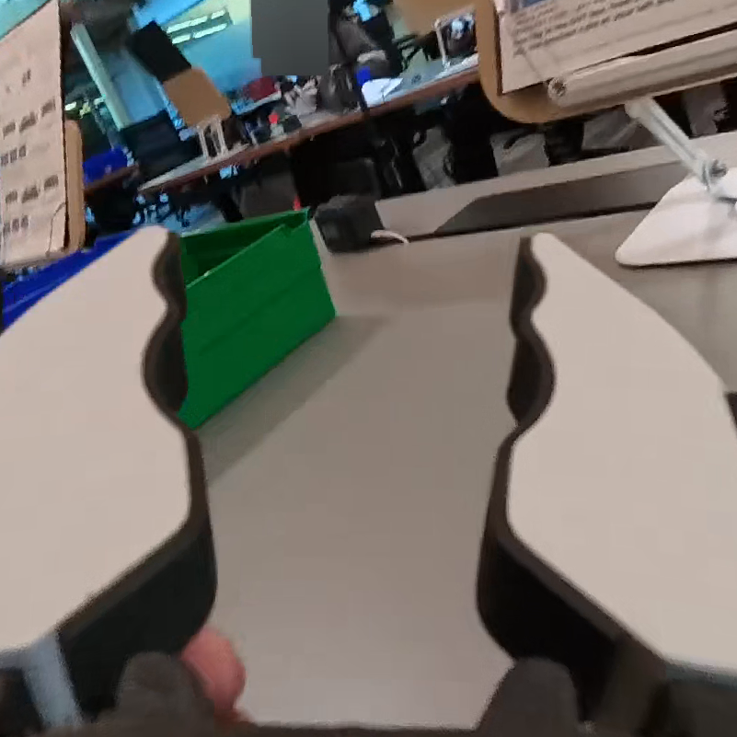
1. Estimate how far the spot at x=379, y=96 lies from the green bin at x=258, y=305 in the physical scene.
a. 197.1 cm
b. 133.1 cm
a
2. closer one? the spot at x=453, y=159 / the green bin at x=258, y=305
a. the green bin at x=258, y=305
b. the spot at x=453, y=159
a
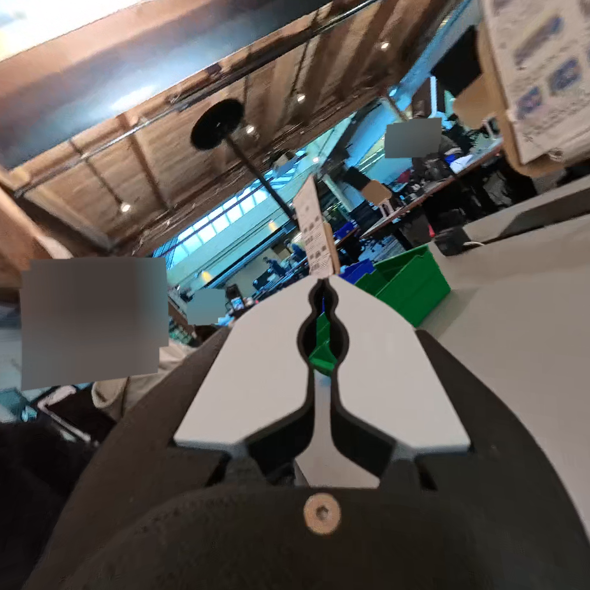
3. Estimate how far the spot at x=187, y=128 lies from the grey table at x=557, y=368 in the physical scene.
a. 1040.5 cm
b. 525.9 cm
b
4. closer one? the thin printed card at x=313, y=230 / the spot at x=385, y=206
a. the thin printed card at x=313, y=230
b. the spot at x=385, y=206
a
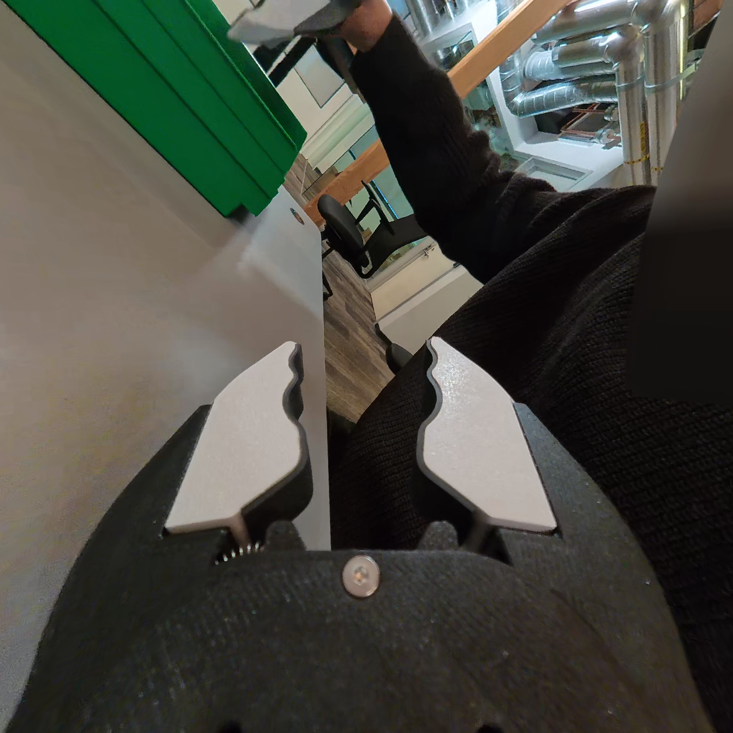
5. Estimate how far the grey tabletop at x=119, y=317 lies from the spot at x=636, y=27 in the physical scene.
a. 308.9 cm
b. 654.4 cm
a
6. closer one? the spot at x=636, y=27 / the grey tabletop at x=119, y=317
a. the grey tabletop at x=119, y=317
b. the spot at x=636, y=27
a
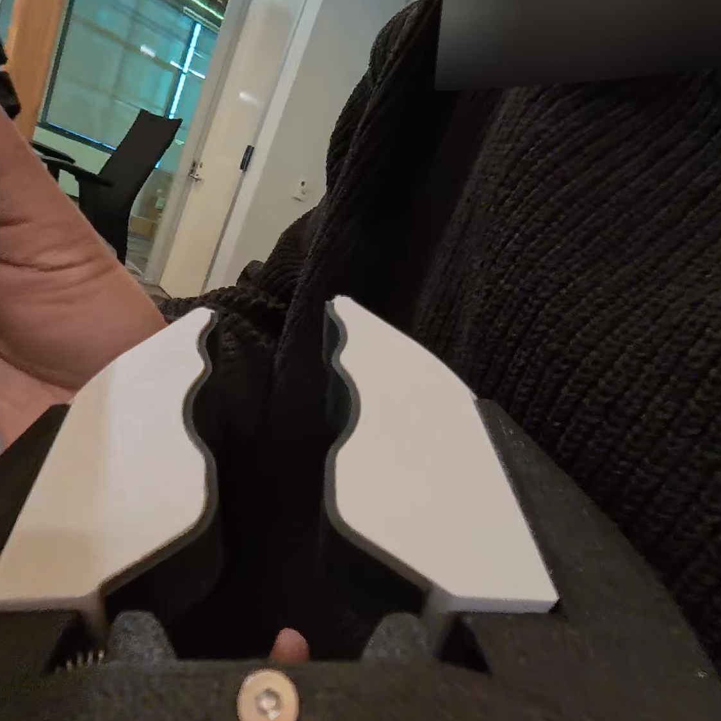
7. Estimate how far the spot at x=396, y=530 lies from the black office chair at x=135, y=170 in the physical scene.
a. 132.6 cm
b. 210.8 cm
b
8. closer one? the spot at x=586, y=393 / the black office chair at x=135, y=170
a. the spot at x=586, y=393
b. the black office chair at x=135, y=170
a
